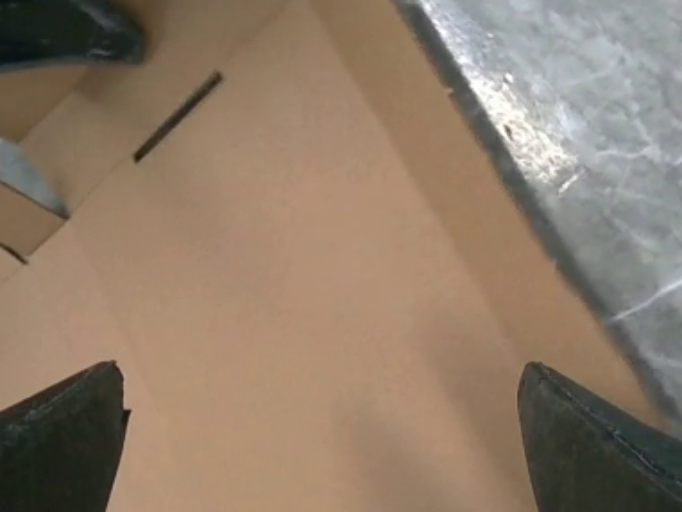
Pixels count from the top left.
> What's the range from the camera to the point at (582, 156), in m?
The camera is 0.202m from the point at (582, 156).
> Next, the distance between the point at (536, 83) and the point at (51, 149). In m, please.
It comes to 0.191m.
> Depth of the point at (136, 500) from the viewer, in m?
0.268m.
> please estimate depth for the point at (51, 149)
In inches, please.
Maybe 11.3in.
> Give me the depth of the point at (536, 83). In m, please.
It's 0.208m away.
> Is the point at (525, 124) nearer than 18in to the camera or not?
yes
